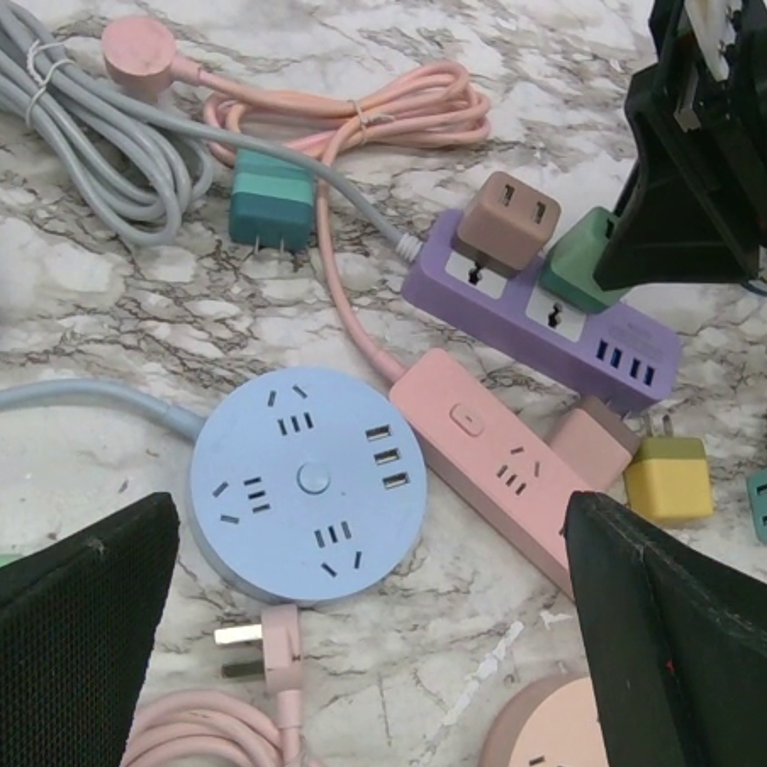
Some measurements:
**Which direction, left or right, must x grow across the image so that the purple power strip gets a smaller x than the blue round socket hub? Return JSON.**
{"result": "left"}

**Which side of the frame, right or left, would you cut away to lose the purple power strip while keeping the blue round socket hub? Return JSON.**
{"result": "right"}

